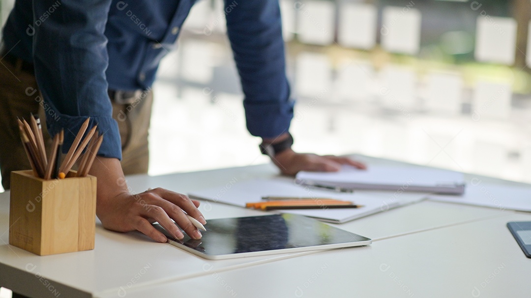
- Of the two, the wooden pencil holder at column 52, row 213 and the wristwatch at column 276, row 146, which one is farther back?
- The wristwatch.
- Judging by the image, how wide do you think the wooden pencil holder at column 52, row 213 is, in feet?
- Approximately 0.3 feet.
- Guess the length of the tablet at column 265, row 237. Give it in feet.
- Approximately 0.9 feet.
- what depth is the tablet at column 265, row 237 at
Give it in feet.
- Approximately 4.0 feet.
